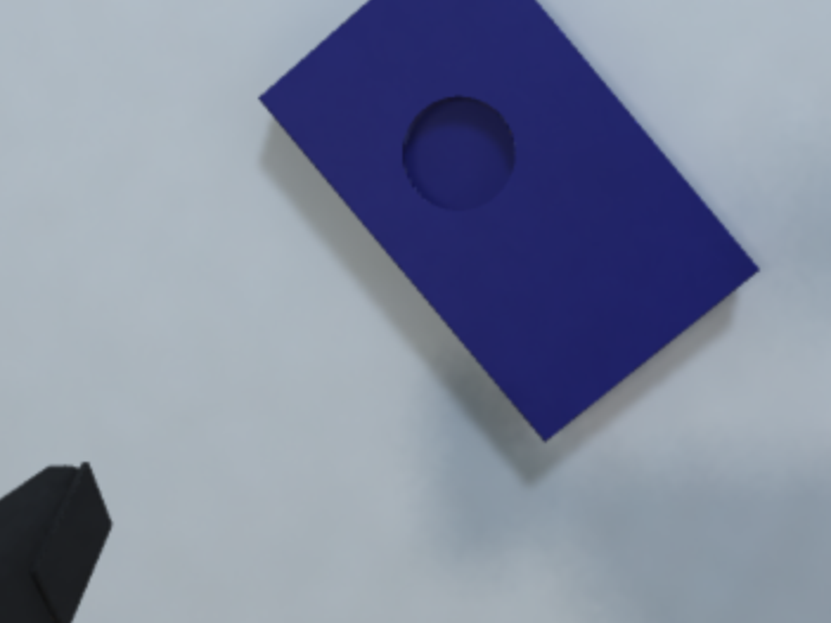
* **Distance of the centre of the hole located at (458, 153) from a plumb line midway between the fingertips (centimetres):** 4.9 cm
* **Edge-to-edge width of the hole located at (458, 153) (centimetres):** 2.5 cm
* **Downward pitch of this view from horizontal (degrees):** 82°
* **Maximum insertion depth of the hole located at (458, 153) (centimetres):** 0.5 cm
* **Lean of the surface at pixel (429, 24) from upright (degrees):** 90°
